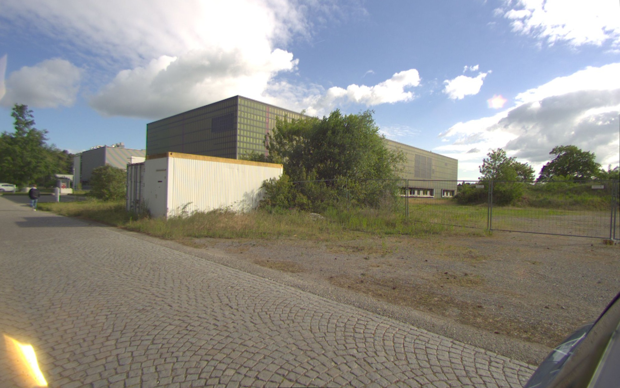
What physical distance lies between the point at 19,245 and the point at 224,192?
24.6 ft

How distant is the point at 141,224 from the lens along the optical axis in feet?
36.4

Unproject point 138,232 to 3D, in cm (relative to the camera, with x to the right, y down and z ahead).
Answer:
(-554, 133, 1059)

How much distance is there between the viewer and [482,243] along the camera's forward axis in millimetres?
9620

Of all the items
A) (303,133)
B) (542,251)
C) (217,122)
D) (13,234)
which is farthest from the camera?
(217,122)

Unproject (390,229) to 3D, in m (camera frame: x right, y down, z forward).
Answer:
(3.13, 1.41, 11.90)

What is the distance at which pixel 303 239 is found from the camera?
30.9ft

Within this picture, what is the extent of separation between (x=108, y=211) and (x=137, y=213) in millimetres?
1876

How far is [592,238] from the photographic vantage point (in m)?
10.8

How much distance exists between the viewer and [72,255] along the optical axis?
6829 millimetres

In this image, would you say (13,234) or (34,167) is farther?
(34,167)

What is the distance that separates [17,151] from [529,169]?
9149 cm

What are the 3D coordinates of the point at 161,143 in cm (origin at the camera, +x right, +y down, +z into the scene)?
(-1939, -604, 4321)

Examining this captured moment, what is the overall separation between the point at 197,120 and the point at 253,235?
1202 inches

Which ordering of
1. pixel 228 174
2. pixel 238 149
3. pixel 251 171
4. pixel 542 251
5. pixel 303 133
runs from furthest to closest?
1. pixel 238 149
2. pixel 303 133
3. pixel 251 171
4. pixel 228 174
5. pixel 542 251

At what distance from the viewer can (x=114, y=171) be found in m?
26.3

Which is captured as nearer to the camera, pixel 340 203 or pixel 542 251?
pixel 542 251

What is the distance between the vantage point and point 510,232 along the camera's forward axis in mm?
12130

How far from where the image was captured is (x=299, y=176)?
18.6 m

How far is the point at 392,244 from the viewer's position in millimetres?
8802

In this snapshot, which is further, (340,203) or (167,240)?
(340,203)

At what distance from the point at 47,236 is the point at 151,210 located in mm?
4467

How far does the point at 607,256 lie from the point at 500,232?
4511 mm
